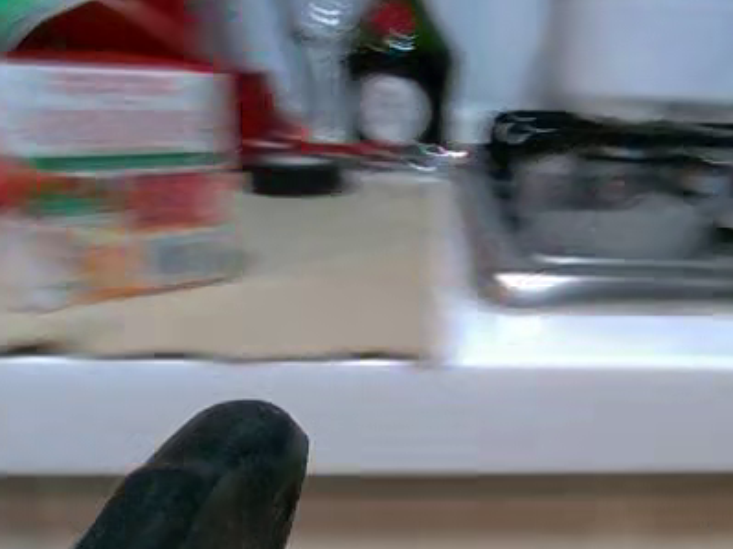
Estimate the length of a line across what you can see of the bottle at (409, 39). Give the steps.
Real size: about 7.2 cm
Endpoints: (355, 39), (443, 39)
Size in the image = 443 - 355 = 88 px
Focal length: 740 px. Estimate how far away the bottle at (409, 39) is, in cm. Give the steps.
Distance from the camera = focal length * real size / size in the image = 740 * 7.2 / 88 = 60.5 cm
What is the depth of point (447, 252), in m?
0.325
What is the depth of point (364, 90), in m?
0.603
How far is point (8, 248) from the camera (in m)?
0.231
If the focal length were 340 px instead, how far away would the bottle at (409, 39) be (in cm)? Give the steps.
Distance from the camera = focal length * real size / size in the image = 340 * 7.2 / 88 = 27.8 cm
